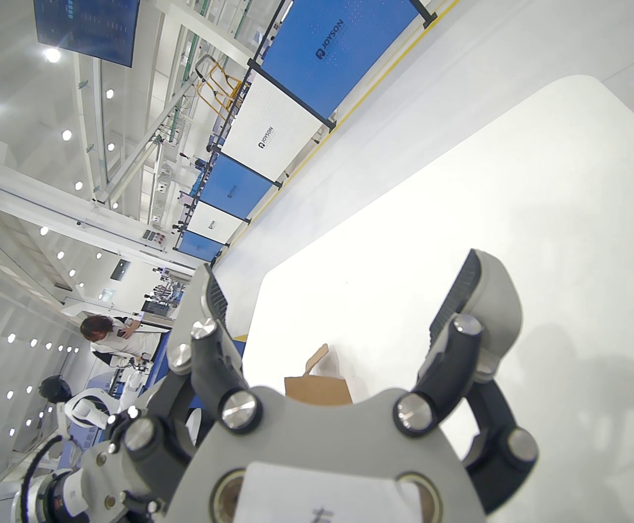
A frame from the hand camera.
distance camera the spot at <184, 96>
The depth is 428 centimeters.
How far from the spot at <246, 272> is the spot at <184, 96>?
roughly 359 centimeters
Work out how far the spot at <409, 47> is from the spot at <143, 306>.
I get 712 centimeters.
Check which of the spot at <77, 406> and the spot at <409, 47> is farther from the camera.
The spot at <409, 47> is deeper.
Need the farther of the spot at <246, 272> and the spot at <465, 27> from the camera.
The spot at <246, 272> is further away.
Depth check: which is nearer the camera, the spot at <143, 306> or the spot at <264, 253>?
The spot at <264, 253> is nearer the lens.
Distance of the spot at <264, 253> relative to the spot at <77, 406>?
About 241 centimeters, straight-line.
